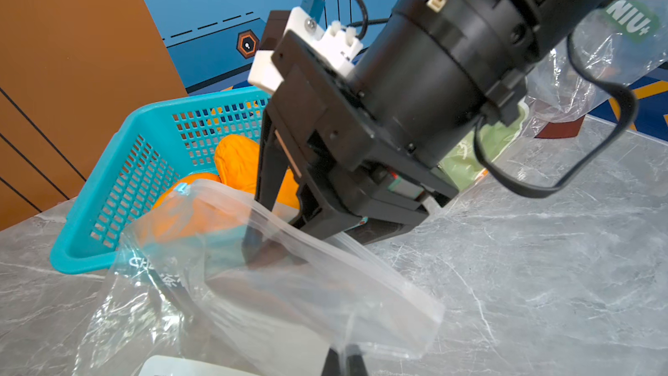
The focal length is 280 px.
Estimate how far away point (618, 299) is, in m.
0.289
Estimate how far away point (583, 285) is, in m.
0.302
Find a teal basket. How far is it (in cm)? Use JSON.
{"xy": [161, 148], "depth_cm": 40.9}
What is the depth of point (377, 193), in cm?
10.1
